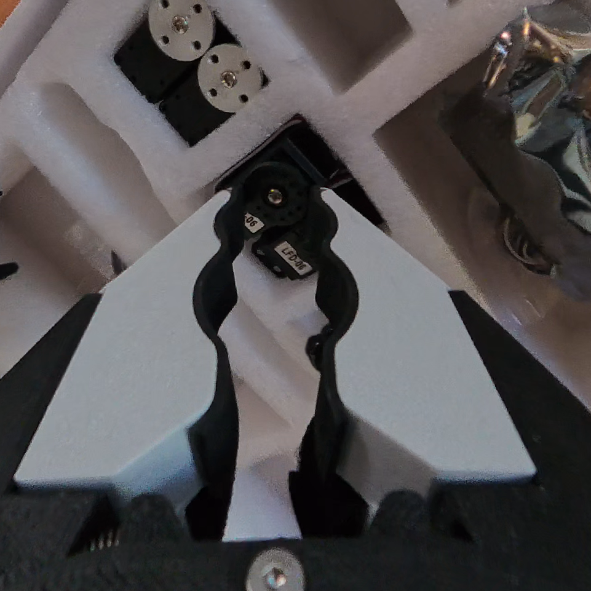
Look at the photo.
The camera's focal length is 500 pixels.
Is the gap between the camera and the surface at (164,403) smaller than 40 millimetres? No
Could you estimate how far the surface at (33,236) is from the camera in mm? Around 258 millimetres
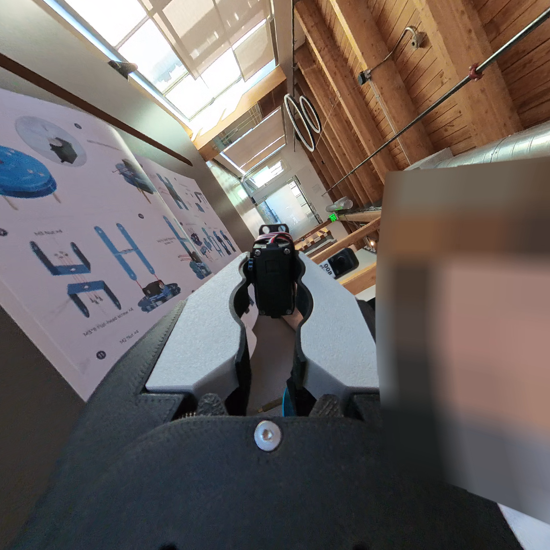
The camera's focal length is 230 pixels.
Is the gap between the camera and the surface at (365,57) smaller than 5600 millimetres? Yes
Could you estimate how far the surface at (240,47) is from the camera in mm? Around 4334 millimetres
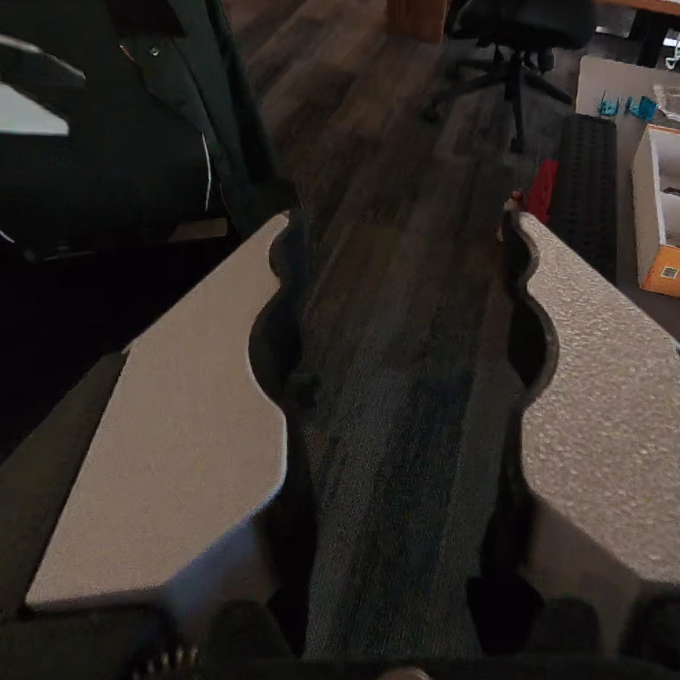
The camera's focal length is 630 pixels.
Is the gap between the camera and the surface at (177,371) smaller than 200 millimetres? Yes
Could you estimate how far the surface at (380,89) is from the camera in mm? Around 2619 millimetres
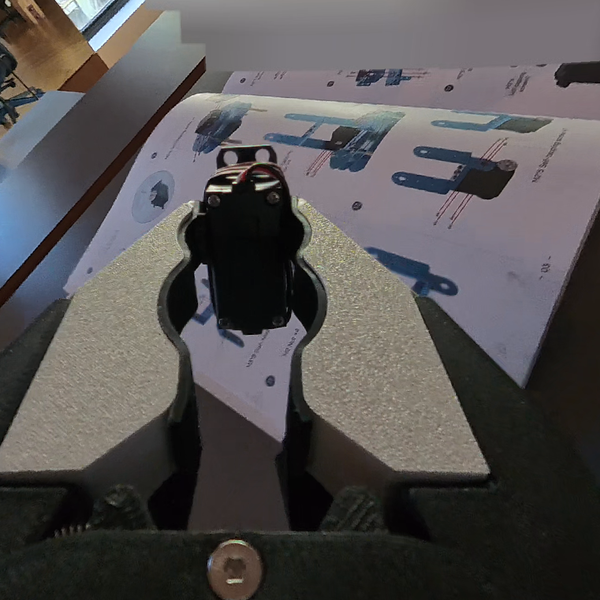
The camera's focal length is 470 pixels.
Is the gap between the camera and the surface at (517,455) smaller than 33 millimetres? No
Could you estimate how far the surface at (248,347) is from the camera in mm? Around 237 millimetres
